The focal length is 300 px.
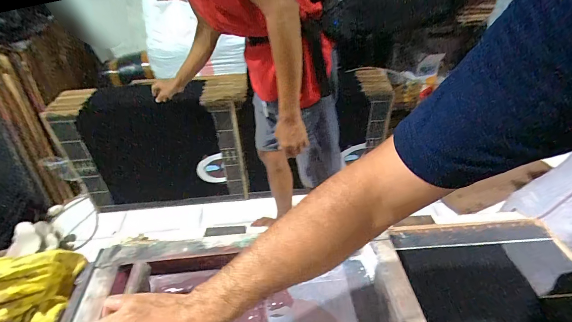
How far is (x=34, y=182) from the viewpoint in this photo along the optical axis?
1.548 m

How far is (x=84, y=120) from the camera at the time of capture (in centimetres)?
129.2

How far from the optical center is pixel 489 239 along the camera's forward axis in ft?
1.774

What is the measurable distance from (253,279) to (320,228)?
0.294ft

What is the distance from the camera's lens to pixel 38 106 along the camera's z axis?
4.572ft

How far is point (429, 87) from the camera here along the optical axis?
2.133m

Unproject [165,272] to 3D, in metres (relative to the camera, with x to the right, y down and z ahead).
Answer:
(-0.199, 0.184, 0.494)

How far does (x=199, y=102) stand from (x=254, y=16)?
28.44 inches

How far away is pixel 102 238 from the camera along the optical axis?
5.055 ft

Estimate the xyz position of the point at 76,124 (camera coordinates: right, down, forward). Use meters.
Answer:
(-0.902, -0.159, 1.287)

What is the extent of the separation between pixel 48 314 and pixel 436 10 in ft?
6.108

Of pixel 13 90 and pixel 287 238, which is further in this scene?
pixel 13 90

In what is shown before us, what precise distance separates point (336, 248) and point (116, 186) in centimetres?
149.8

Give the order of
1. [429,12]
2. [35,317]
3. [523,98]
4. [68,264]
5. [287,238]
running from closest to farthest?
1. [523,98]
2. [287,238]
3. [35,317]
4. [68,264]
5. [429,12]

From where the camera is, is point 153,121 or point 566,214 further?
point 153,121

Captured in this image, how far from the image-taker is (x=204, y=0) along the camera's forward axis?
2.165 ft

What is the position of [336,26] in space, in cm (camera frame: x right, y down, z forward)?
(14.0, -37.6, 83.3)

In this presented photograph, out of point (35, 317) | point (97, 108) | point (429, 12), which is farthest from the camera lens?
point (429, 12)

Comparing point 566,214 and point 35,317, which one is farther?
point 566,214

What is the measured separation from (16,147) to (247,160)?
1115 mm

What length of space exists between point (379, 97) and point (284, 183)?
1.905 feet

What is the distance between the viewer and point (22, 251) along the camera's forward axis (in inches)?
48.80

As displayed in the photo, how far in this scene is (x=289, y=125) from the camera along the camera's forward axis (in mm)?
752
